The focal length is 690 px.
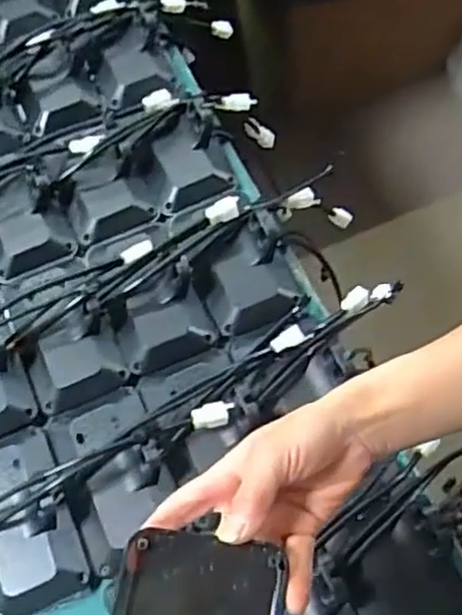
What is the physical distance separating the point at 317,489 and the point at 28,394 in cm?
36.1

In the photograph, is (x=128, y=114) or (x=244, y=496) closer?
(x=244, y=496)

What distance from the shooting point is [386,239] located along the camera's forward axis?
161.8 centimetres

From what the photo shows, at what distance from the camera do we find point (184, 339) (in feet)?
2.235

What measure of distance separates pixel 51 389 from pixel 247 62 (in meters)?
1.124

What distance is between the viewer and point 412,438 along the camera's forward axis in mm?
425

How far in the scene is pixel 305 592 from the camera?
0.359 m

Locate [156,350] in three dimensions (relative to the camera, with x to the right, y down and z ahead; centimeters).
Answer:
(-7.2, 4.2, 67.6)

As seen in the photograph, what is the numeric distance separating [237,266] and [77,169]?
0.715ft

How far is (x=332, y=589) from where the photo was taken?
526 millimetres

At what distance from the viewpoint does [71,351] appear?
67.9 centimetres

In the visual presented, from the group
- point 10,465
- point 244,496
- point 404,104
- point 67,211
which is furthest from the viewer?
point 404,104

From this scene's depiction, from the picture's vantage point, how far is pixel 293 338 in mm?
637

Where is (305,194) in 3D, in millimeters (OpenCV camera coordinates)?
(79, -118, 734)

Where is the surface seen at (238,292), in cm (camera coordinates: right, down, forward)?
(0.8, -1.4, 69.6)

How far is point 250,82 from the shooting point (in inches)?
64.49

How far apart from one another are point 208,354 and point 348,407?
0.907ft

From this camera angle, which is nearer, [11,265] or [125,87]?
[11,265]

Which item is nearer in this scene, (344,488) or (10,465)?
(344,488)

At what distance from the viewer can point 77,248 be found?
74.9 centimetres

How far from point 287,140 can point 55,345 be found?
4.194 feet

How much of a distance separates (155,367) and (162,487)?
0.123 m

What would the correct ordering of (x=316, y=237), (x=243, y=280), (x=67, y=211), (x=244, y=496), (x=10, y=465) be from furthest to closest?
(x=316, y=237) → (x=67, y=211) → (x=243, y=280) → (x=10, y=465) → (x=244, y=496)
